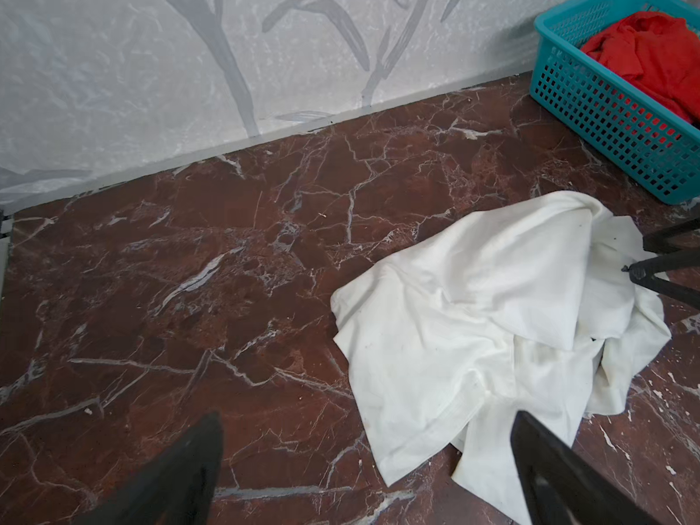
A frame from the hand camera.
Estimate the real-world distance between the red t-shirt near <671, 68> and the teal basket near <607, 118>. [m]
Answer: 0.082 meters
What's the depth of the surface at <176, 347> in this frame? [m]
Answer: 0.345 meters
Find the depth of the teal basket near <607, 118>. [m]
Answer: 0.404 meters
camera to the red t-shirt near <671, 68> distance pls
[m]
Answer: 0.366 meters
